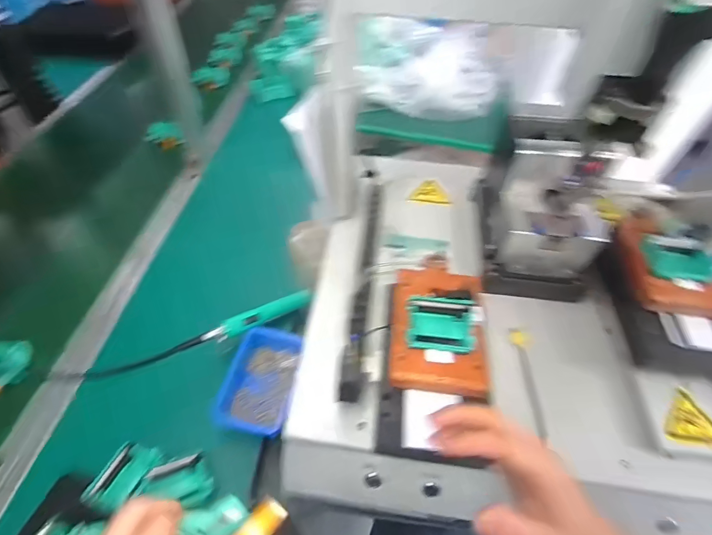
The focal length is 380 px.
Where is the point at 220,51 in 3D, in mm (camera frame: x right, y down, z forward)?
(-459, -729, 1289)

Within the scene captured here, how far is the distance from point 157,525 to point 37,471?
432mm

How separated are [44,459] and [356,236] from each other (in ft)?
1.77

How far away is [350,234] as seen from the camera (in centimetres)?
61.7

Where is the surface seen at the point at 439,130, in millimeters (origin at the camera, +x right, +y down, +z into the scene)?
(249, -410, 1144)

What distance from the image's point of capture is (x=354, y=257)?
570 millimetres

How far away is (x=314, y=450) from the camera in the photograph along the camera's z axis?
1.488 ft

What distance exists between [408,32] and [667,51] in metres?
0.98

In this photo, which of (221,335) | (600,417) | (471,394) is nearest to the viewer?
(471,394)

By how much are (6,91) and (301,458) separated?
1.10 metres

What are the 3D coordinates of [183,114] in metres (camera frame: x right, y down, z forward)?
(-0.377, -0.334, 0.829)

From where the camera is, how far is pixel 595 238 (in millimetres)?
496

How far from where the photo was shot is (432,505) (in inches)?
17.70

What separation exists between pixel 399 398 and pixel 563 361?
24.8 centimetres

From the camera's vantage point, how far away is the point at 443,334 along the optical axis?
0.41 m

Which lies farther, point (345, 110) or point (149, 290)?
point (149, 290)

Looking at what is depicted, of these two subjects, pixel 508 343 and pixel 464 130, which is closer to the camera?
pixel 508 343

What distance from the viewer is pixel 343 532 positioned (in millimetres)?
1080

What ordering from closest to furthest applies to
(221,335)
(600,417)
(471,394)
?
(471,394)
(600,417)
(221,335)

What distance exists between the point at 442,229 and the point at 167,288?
58.0 cm

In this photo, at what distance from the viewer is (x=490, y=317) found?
0.57 m

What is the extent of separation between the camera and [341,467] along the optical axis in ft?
1.50

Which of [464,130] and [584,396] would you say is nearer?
[584,396]
